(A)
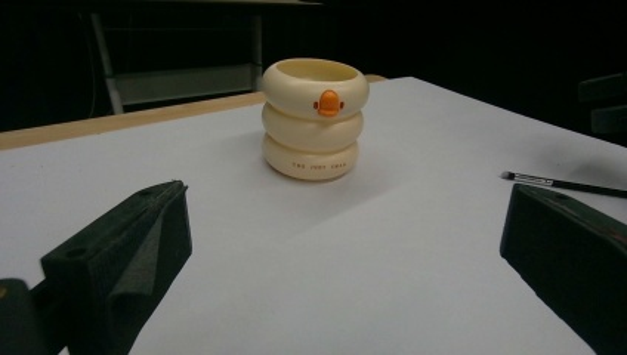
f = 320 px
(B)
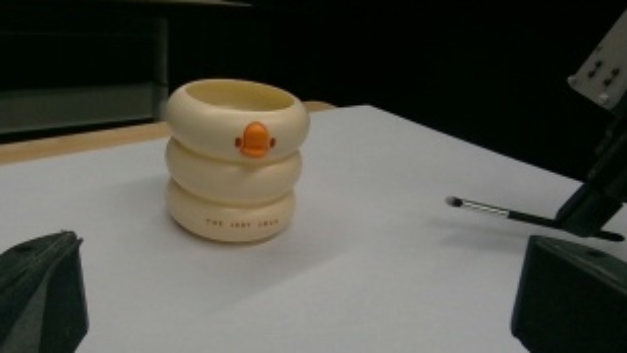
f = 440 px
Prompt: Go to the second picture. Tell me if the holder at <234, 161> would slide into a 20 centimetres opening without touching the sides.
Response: yes

